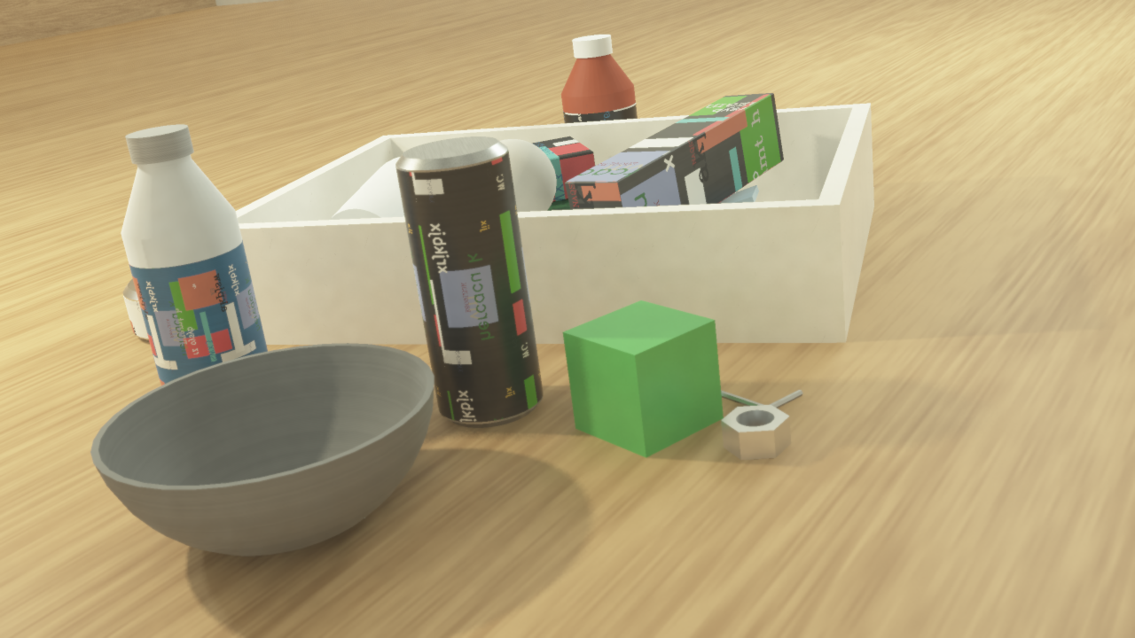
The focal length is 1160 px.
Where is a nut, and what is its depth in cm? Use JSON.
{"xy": [756, 431], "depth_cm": 49.6}
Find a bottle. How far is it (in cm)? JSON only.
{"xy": [186, 260], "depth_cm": 56.9}
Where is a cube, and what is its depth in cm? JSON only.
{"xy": [644, 377], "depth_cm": 50.5}
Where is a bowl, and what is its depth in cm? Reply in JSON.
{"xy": [267, 438], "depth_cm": 54.5}
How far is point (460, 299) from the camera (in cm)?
53.9
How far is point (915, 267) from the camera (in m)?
0.707
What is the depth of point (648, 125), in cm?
85.6
